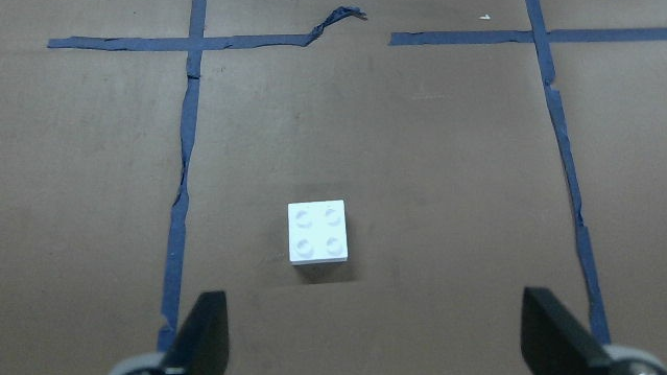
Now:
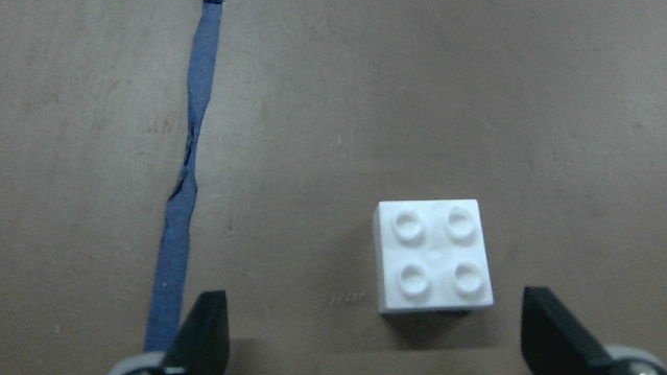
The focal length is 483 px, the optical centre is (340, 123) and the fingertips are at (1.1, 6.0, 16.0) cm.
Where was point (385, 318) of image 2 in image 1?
[295, 267]
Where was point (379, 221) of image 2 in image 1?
[288, 215]
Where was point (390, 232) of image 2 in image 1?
[293, 221]
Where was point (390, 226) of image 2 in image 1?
[294, 217]
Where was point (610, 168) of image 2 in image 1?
[436, 175]
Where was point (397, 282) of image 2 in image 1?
[295, 248]
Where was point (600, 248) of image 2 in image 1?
[423, 223]
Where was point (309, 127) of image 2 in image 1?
[253, 158]
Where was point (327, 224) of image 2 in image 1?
[263, 215]
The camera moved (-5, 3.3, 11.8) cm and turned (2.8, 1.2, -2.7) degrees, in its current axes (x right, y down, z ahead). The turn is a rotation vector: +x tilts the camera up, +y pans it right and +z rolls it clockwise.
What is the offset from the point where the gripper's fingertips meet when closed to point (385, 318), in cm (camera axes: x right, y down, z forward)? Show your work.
Same point in image 1: (295, 267)
Lens distortion: small
With the camera's turn undone = (295, 267) rotated by (-2.8, -1.2, 2.7) degrees = (277, 291)
Shift in x = 277 - 385 = -108 px
Pixels from centre = 277 - 340 = -63 px
Depth = (focal length × move right - pixels from centre × move ahead) / shift = (483 × (-5) - (-63) × 11.8) / (-108) = (-2415 - (-743.4)) / (-108) = -1671.6 / (-108) = 15.5 cm
Right of the camera = (x - centre x) × depth / focal length = (385 - 340) × 15.5 / 483 = 1.4 cm
Down from the camera = (y - centre y) × depth / focal length = (318 - 123) × 15.5 / 483 = 6.3 cm
Offset = (right, down, depth) - fingertips = (1.4, 6.3, 15.5) - (1.1, 6.0, 16.0) = (0.3, 0.3, -0.5) cm
Would closing now pinch that exact spot? yes
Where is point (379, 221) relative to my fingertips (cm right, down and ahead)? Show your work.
Same point in image 1: (288, 215)
Lens distortion: small
With the camera's turn undone = (288, 215) rotated by (-2.8, -1.2, 2.7) degrees = (272, 237)
Shift in x = 272 - 379 = -107 px
Pixels from centre = 272 - 340 = -68 px
Depth = (focal length × move right - pixels from centre × move ahead) / shift = (483 × (-5) - (-68) × 11.8) / (-107) = (-2415 - (-802.4)) / (-107) = -1612.6 / (-107) = 15.1 cm
Right of the camera = (x - centre x) × depth / focal length = (379 - 340) × 15.1 / 483 = 1.2 cm
Down from the camera = (y - centre y) × depth / focal length = (221 - 123) × 15.1 / 483 = 3.1 cm
Offset = (right, down, depth) - fingertips = (1.2, 3.1, 15.1) - (1.1, 6.0, 16.0) = (0.1, -2.9, -0.9) cm
Would closing now pinch that exact spot? no
